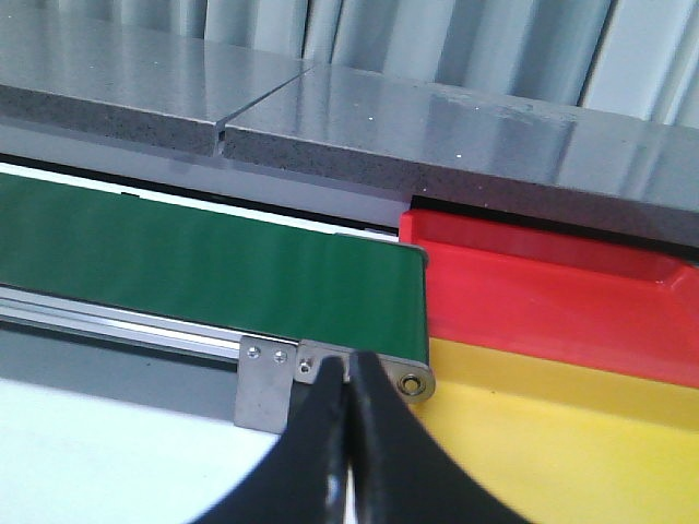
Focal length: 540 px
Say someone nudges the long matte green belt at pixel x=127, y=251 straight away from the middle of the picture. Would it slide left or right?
left
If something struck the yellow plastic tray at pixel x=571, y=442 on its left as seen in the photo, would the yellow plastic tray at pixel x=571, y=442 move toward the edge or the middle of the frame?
the edge
